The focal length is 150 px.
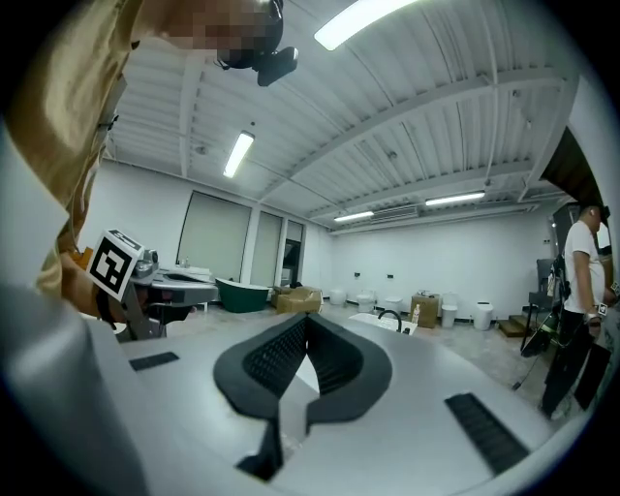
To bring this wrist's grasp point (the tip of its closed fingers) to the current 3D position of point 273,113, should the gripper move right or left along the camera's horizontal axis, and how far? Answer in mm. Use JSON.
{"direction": "left", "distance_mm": 424}

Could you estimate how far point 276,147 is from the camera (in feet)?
6.664

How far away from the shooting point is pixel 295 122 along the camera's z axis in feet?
5.105

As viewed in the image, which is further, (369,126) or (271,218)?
(271,218)

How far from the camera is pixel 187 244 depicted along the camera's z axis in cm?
280.6

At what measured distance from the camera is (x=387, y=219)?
366.3cm

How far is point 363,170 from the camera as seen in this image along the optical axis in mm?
2371

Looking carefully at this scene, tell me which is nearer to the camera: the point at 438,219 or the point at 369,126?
the point at 369,126

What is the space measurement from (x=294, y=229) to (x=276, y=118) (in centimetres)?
342.5

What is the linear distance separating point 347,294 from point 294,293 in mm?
2385

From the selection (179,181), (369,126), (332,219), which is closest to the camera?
(369,126)

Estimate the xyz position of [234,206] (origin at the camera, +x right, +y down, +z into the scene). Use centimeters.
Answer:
(-193.4, -96.5, 354.8)

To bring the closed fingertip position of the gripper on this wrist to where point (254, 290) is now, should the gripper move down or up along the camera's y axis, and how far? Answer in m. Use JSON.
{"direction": "down", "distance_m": 0.962}

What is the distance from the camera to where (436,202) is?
87.34 inches

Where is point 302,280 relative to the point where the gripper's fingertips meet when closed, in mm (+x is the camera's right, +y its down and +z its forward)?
(-185, 1128, 4491)

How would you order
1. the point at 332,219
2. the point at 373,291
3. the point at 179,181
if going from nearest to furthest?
the point at 179,181
the point at 373,291
the point at 332,219

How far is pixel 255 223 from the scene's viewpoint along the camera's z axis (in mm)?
3787

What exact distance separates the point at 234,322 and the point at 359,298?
10.194ft

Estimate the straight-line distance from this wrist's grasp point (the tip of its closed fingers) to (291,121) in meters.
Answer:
2.169

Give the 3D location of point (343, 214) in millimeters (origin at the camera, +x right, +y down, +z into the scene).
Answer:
(1001, -839, 4120)

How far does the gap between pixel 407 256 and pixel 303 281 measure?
10.419 ft

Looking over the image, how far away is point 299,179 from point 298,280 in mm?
3044

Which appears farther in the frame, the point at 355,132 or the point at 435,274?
the point at 435,274

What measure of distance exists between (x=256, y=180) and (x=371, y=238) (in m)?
3.746

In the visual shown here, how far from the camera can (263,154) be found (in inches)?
86.31

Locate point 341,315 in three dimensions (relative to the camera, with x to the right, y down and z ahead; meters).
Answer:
(0.832, 1.825, 3.459)

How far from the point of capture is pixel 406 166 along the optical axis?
2013 millimetres
